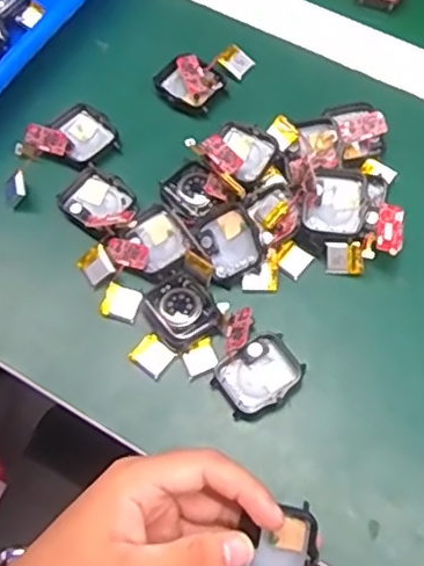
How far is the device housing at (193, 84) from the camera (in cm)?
47.0
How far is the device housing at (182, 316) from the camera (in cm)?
39.3
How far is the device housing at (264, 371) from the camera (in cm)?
38.0
